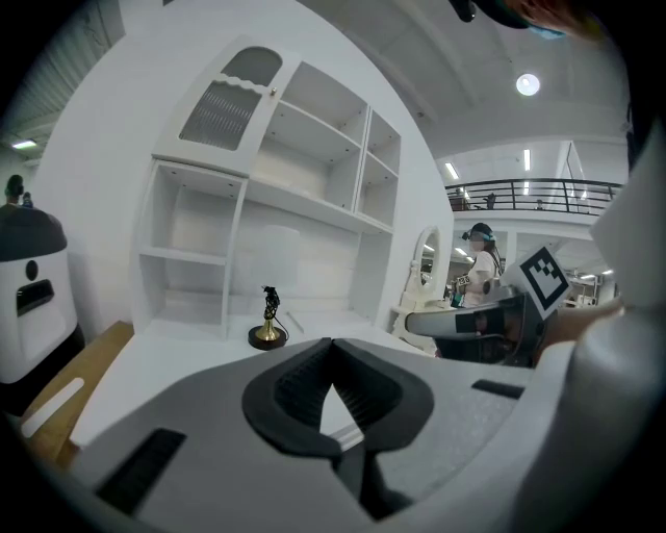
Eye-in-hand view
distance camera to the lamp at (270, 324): 48.1 cm
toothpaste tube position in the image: Toothpaste tube not visible
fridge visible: No
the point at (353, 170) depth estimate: 62.5 cm
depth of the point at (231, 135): 32.4 cm
